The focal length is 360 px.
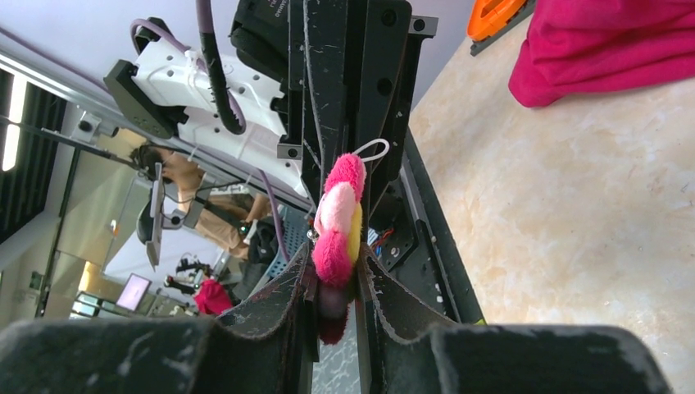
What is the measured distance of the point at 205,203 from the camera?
3.015 ft

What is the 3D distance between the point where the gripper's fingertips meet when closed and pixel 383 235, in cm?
40.4

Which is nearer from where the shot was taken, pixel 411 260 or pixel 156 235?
pixel 411 260

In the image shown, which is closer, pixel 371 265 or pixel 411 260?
pixel 371 265

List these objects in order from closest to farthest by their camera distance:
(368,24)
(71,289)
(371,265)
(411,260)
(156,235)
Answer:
(371,265) → (368,24) → (411,260) → (156,235) → (71,289)

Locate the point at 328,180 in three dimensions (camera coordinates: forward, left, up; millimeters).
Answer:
(119, 7, 6)

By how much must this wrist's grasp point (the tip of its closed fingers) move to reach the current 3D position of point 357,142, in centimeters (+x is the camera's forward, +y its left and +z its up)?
(2.0, -0.9, 4.8)

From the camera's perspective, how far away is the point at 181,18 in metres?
0.681

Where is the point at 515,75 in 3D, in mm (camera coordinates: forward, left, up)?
(406, -194, 143)

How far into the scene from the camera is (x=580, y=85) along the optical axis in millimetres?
320

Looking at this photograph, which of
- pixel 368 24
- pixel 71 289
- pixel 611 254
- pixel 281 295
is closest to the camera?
pixel 281 295

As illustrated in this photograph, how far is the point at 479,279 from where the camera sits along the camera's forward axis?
35.5 centimetres

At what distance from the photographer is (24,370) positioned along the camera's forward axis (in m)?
0.031

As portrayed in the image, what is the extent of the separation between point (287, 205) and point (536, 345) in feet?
2.957

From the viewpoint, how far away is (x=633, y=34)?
0.934 ft

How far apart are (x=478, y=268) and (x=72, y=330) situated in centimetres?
37.1

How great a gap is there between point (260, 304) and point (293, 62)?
0.138 meters

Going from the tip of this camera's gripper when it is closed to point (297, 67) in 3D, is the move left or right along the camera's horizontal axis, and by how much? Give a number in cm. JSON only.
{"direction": "left", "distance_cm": 2.2}

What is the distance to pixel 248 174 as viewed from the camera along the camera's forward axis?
33.86 inches

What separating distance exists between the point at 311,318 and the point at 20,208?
4.590 m

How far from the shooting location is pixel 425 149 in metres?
0.595

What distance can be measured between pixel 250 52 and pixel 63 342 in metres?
0.272

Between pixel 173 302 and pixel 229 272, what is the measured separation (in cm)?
70.2

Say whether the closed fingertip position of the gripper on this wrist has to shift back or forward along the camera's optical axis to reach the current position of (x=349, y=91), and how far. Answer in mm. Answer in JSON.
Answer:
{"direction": "forward", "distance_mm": 29}

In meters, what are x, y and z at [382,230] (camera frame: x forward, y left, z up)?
(0.551, -0.054, -0.048)

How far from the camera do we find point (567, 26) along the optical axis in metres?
0.315
